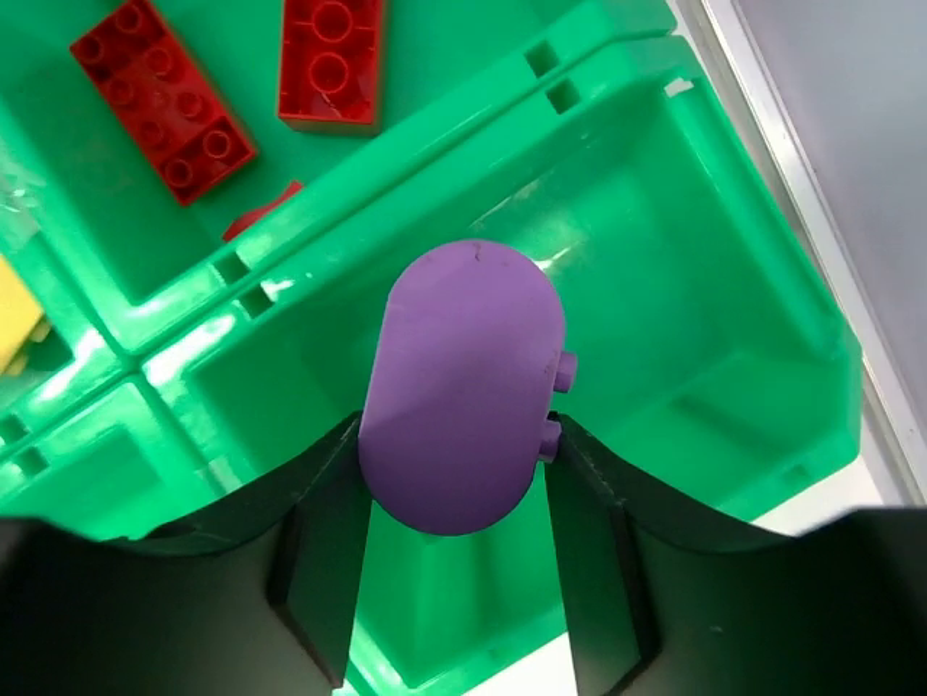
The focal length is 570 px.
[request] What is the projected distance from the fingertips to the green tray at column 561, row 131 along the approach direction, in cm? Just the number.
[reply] 4.6
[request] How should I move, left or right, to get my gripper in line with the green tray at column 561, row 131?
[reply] right
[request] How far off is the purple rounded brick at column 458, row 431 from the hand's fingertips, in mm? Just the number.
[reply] 26
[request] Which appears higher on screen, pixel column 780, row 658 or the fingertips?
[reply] the fingertips
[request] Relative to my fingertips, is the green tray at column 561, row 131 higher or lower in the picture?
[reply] higher
